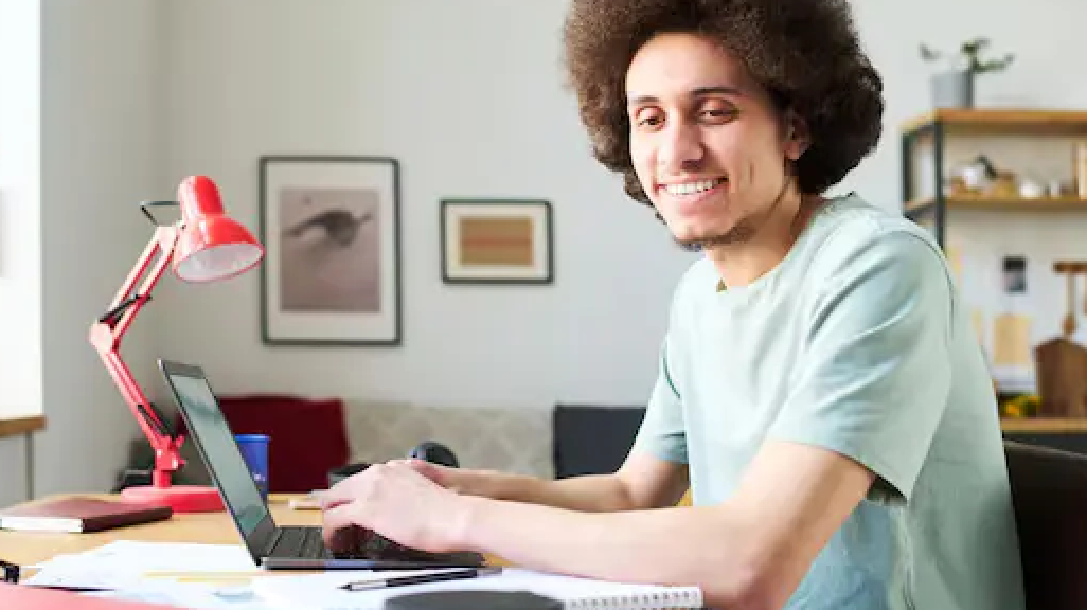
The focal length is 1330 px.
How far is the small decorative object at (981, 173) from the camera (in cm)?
473.4
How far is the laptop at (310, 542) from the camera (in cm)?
137.3
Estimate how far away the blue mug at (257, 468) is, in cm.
198.1
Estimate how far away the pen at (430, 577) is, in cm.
110.9
